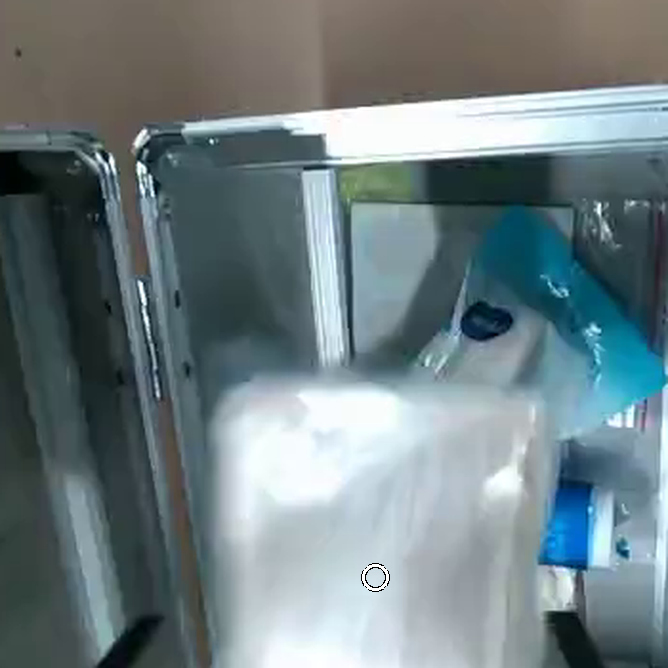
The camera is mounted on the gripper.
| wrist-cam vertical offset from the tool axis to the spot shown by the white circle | Up by 0.5cm |
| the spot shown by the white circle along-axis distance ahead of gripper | 1.4cm |
